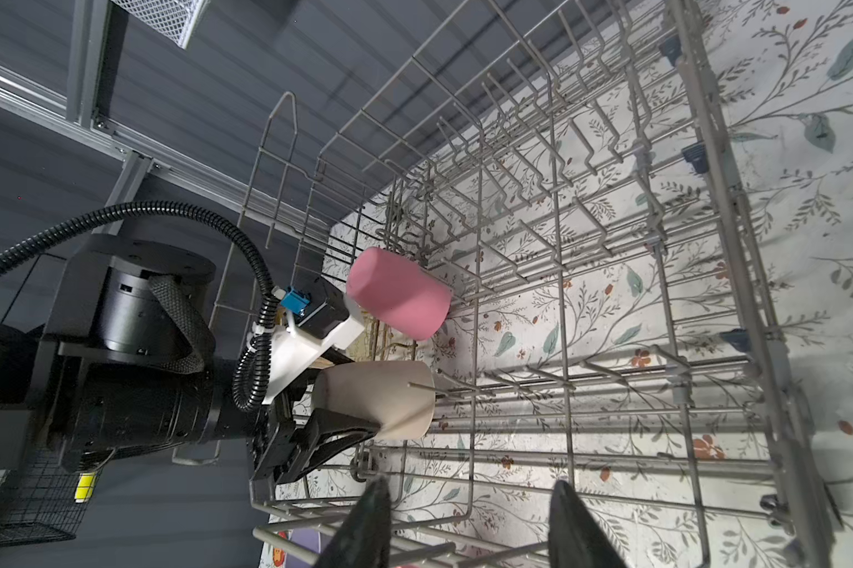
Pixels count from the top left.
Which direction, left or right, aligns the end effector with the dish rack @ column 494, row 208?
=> right
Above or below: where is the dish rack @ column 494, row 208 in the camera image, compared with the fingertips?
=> above
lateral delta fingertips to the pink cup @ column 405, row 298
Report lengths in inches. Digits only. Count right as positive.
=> -2.6
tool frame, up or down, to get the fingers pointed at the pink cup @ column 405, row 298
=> down
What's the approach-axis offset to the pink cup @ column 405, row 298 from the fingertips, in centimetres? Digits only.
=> 29.9
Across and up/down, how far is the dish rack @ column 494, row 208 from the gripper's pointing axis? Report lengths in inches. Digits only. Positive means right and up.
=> [1.6, -2.1]
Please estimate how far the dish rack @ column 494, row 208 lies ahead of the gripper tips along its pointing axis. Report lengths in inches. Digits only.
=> 17.3
